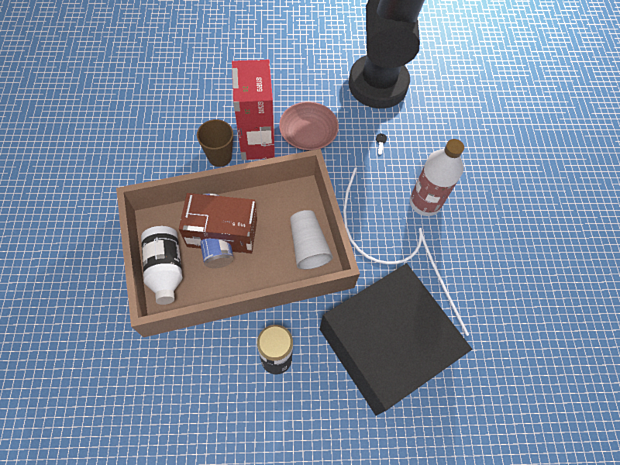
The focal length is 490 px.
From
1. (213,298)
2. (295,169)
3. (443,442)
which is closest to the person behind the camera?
(443,442)

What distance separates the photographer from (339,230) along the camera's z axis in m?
0.869

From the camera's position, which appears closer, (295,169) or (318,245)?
(318,245)

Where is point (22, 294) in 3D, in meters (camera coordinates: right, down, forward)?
(-0.509, 0.109, 0.869)

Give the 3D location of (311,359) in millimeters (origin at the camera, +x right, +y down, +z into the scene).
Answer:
(2, 217, 844)

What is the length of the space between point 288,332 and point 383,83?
59.1 cm

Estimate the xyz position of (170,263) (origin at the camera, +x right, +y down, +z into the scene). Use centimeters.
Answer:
(-23.5, 5.2, 83.3)

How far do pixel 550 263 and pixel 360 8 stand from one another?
745 mm

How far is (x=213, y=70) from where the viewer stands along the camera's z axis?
43.45 inches

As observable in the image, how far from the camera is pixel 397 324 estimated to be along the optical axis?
77.8 centimetres

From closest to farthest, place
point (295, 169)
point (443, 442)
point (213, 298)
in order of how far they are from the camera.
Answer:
point (443, 442) → point (213, 298) → point (295, 169)

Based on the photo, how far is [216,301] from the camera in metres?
0.802

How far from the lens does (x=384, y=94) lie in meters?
1.050

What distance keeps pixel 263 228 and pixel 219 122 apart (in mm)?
223

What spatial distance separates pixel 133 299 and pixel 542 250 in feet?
2.475

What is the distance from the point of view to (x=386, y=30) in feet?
2.934

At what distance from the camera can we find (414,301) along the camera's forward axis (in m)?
0.795

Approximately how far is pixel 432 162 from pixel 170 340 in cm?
54.6

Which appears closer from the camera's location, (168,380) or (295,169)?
(168,380)

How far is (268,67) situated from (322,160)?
19.3 cm

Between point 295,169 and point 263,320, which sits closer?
point 263,320

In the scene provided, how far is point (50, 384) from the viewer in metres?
0.808

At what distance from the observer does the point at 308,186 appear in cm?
98.4
